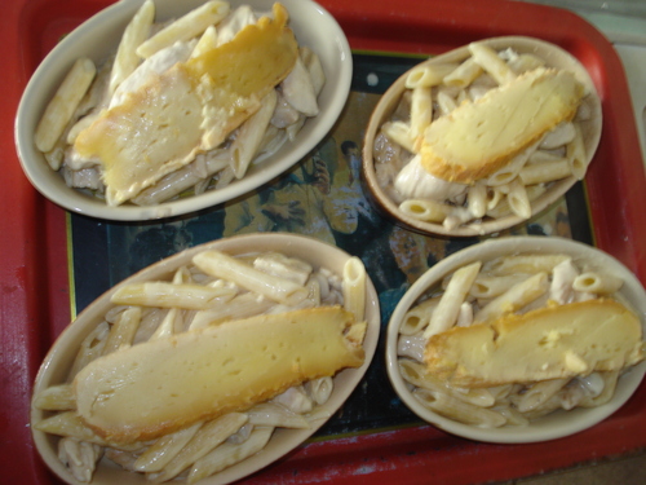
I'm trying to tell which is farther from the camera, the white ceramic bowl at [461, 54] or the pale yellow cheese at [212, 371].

white ceramic bowl

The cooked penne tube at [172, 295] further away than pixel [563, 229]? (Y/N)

N

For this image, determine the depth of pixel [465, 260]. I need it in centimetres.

40.6

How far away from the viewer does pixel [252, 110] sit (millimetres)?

385

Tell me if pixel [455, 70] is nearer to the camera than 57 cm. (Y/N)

Y

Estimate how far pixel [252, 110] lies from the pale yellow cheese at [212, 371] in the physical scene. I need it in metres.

0.121

